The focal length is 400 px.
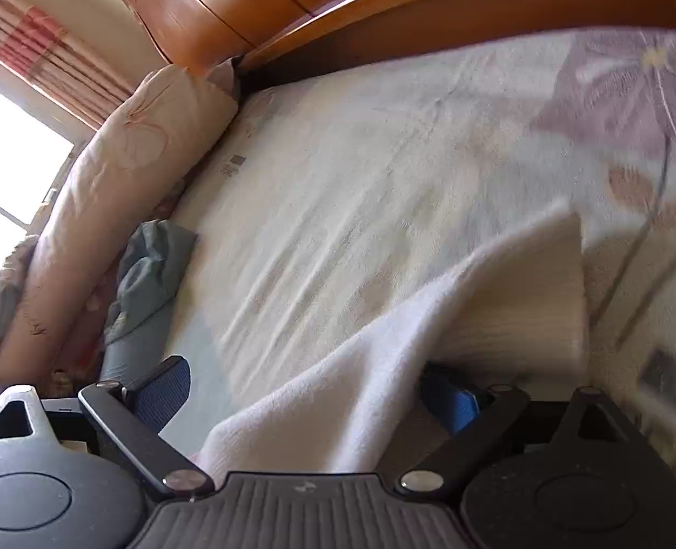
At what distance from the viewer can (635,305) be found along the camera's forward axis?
0.314ft

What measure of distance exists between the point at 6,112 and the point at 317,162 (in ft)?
8.385

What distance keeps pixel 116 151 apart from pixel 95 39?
5.878 feet

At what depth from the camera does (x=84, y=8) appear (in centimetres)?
157.0

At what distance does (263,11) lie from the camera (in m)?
0.462

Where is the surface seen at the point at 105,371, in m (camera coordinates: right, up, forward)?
(-0.275, -0.117, 0.414)

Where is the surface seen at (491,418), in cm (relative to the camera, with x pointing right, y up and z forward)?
(3.3, -3.0, 7.8)

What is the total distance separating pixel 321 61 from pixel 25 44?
85.85 inches

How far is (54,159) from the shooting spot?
194.3cm

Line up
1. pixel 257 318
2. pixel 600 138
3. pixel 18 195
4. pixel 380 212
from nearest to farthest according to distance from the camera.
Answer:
1. pixel 600 138
2. pixel 380 212
3. pixel 257 318
4. pixel 18 195

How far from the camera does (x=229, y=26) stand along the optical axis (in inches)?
22.89

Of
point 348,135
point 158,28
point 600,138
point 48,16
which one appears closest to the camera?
point 600,138

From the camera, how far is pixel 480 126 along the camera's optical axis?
195 mm

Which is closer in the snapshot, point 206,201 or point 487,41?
point 487,41

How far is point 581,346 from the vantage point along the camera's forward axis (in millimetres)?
93

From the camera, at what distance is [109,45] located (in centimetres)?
172.7

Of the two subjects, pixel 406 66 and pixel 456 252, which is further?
pixel 406 66

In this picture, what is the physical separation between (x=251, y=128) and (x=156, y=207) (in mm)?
233

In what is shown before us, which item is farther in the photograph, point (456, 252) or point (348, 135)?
point (348, 135)

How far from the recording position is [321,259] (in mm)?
248

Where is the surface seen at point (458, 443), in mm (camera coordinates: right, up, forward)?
(23, -32, 69)

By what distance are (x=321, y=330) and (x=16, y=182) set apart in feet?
8.650

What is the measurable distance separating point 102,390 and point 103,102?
2.285 metres
